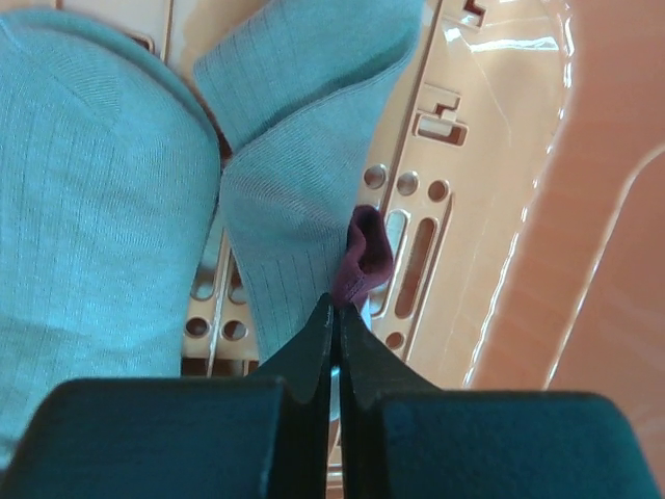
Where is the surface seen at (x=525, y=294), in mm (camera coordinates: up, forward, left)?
(-21, 201, -92)

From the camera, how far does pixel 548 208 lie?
194mm

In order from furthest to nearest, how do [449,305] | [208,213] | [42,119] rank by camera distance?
1. [449,305]
2. [208,213]
3. [42,119]

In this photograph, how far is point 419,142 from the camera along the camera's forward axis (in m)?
0.18

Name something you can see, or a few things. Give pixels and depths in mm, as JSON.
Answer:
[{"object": "sock", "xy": [282, 218], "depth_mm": 142}, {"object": "maroon cuff", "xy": [364, 251], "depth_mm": 144}]

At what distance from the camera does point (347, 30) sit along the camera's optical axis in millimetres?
130

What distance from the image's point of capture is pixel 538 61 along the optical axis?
179 mm

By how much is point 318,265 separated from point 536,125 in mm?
126

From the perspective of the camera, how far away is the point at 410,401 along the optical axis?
32 millimetres

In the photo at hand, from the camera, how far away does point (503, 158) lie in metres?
0.19

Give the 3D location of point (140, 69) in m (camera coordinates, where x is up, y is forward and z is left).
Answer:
(0.061, 0.134, 0.066)

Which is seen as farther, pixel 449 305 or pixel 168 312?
pixel 449 305

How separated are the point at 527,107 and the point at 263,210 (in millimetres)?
132

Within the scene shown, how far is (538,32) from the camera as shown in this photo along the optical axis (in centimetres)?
17.4

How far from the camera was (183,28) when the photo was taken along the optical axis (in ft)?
0.45

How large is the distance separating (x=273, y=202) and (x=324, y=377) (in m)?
0.08

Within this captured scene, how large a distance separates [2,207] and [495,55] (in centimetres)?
19.7

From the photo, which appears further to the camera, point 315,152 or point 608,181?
point 608,181
